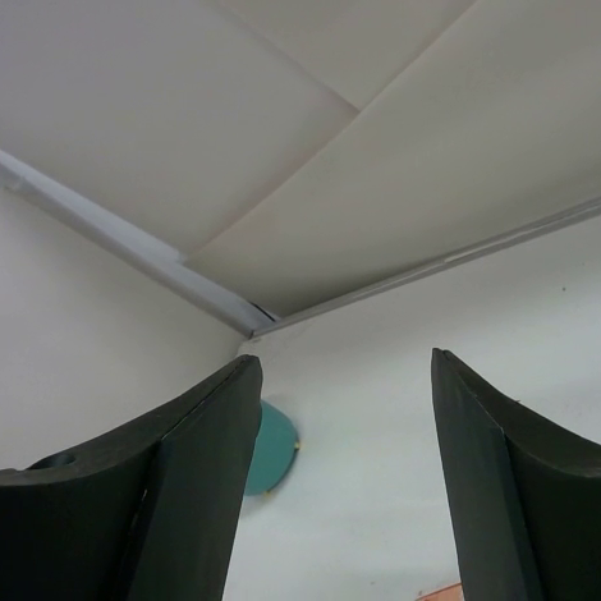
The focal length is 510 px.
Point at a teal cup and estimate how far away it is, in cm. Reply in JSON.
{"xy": [275, 449], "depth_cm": 77.2}
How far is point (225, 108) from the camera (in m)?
0.710
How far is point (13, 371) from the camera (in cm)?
81.1
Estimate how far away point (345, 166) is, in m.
0.750
